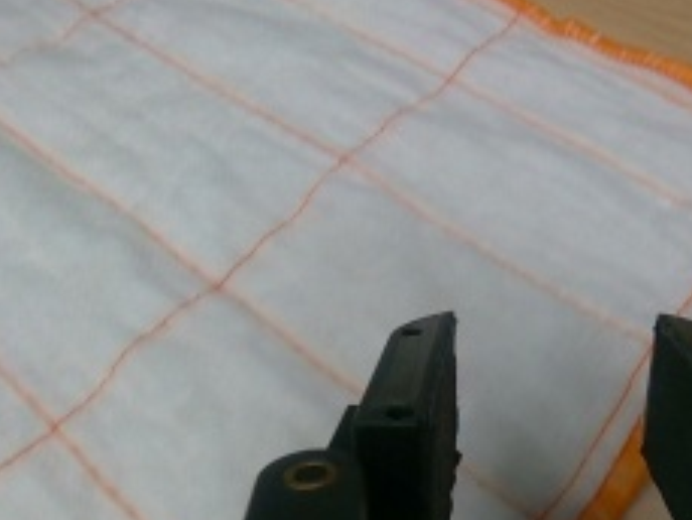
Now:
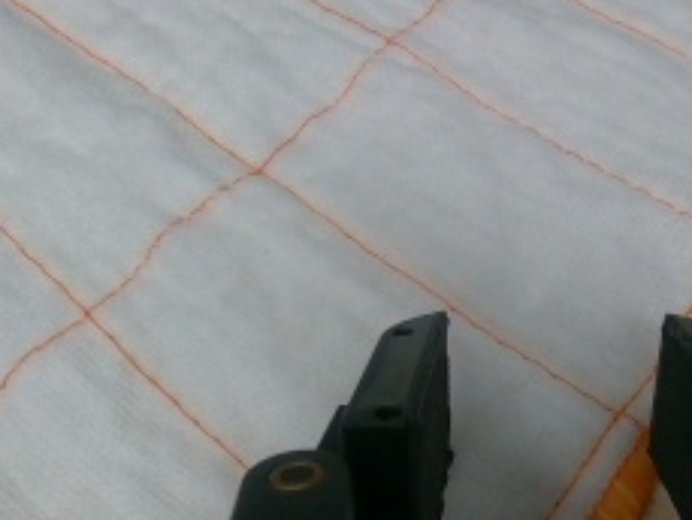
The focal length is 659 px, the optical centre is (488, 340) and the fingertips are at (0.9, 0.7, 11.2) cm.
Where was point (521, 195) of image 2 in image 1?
[457, 308]
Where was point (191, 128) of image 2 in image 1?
[158, 247]
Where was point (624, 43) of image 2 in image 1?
[560, 157]
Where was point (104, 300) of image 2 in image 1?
[70, 415]
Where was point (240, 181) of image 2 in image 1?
[200, 298]
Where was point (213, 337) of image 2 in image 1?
[167, 450]
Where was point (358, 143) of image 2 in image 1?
[310, 259]
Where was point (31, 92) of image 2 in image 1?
[13, 215]
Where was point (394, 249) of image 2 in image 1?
[339, 362]
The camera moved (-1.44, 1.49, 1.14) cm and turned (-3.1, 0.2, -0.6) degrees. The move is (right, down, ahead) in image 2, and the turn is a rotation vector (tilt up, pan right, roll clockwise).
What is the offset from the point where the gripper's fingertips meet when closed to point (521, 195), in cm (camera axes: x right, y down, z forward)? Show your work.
Match in image 1: (457, 308)
Lens distortion: small
With the camera's turn undone = (457, 308) rotated by (3.1, -0.2, 0.6) degrees = (455, 272)
Disparity in y = 272 - 195 = 77 px
Pixels from centre = 272 - 340 = -68 px
Depth = (focal length · move down - pixels from centre · move ahead) / disparity = (659 · 1.49 - (-68) · 1.14) / 77 = (981.91 - (-77.52)) / 77 = 1059.43 / 77 = 13.8 cm
Right of the camera = (x - centre x) · depth / focal length = (521 - 488) · 13.8 / 659 = 0.7 cm
Down from the camera = (y - centre y) · depth / focal length = (195 - 340) · 13.8 / 659 = -3.0 cm
From the fingertips = (right, down, depth) - fingertips = (0.7, -3.0, 13.8) - (0.9, 0.7, 11.2) = (-0.2, -3.7, 2.6) cm
Would closing now pinch that exact spot? no
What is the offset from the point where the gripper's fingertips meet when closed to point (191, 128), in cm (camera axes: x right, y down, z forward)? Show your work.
Match in image 1: (158, 247)
Lens distortion: small
With the camera's turn undone = (158, 247) rotated by (3.1, -0.2, 0.6) degrees = (153, 207)
Disparity in y = 207 - 128 = 79 px
Pixels from centre = 207 - 340 = -133 px
Depth = (focal length · move down - pixels from centre · move ahead) / disparity = (659 · 1.49 - (-133) · 1.14) / 79 = (981.91 - (-151.62)) / 79 = 1133.53 / 79 = 14.3 cm
Right of the camera = (x - centre x) · depth / focal length = (191 - 488) · 14.3 / 659 = -6.4 cm
Down from the camera = (y - centre y) · depth / focal length = (128 - 340) · 14.3 / 659 = -4.6 cm
From the fingertips = (right, down, depth) - fingertips = (-6.4, -4.6, 14.3) - (0.9, 0.7, 11.2) = (-7.3, -5.3, 3.1) cm
Would closing now pinch that exact spot? no
